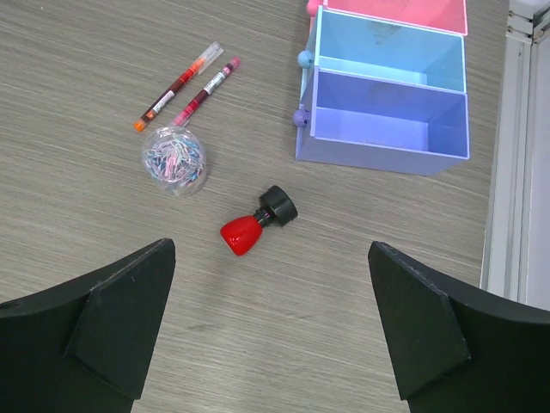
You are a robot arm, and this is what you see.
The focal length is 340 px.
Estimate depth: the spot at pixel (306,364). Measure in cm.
33.6 cm

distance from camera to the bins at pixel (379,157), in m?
0.353 m

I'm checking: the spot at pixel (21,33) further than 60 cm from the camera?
No

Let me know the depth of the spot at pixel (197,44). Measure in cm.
40.4 cm

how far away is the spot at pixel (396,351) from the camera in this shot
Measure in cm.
11.4 cm

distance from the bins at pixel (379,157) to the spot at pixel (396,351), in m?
0.268 m

